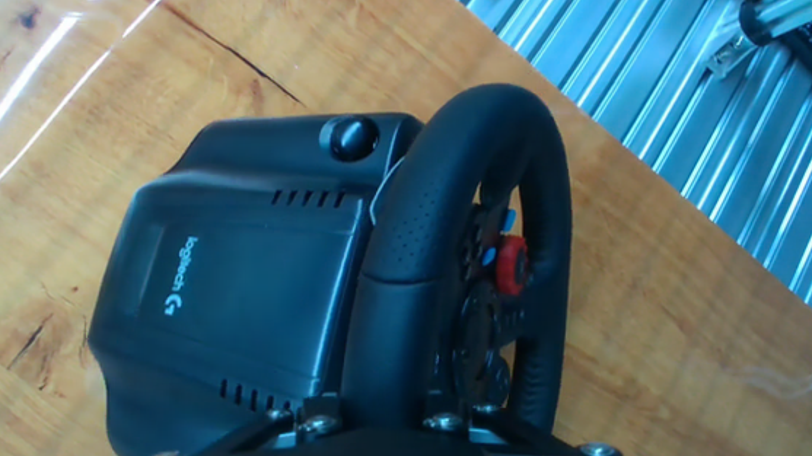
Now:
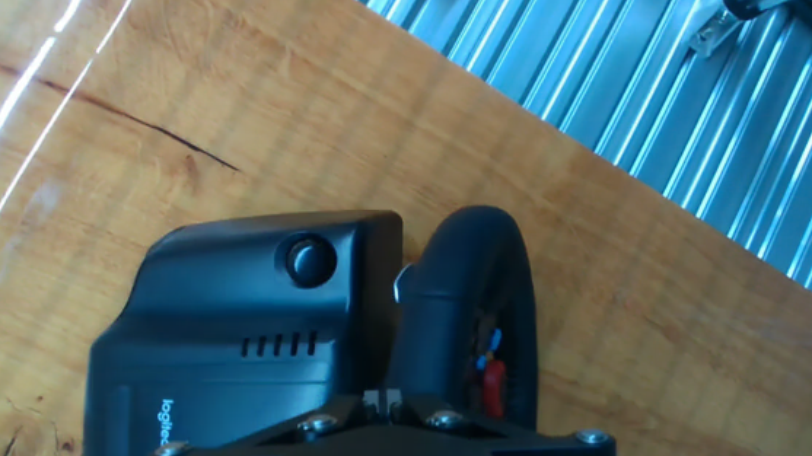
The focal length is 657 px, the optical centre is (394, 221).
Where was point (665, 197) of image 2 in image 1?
[683, 196]
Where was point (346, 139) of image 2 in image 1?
[401, 91]
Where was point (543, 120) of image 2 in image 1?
[578, 107]
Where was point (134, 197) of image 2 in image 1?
[200, 108]
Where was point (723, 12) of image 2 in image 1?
[739, 37]
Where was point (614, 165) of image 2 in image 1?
[639, 159]
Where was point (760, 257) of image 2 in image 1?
[765, 267]
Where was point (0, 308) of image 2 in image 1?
[53, 190]
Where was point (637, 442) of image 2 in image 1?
[650, 429]
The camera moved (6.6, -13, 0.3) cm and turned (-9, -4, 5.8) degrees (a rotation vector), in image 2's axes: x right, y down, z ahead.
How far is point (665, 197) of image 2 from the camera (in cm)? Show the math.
In image 1: (683, 196)
Lens distortion: small
Without the rotation = (683, 196) rotated by (9, 4, -5.8) degrees = (737, 55)
Shift in y = 55 − 197 = -142 px
Pixels from centre = 55 − 221 = -166 px
Depth = (focal length × move down − pixels from centre × move ahead) ÷ shift = (657 × (-13) − (-166) × 0.3) ÷ (-142) = (-8541 − (-49.8)) ÷ (-142) = -8491.2 ÷ (-142) = 59.8 cm
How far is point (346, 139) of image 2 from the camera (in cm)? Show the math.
In image 1: (401, 91)
Lens distortion: small
Without the rotation = (401, 91) rotated by (9, 4, -5.8) degrees = (429, -23)
Shift in y = -23 − 139 = -162 px
Pixels from centre = -23 − 221 = -244 px
Depth = (focal length × move down − pixels from centre × move ahead) ÷ shift = (657 × (-13) − (-244) × 0.3) ÷ (-162) = (-8541 − (-73.2)) ÷ (-162) = -8467.8 ÷ (-162) = 52.3 cm
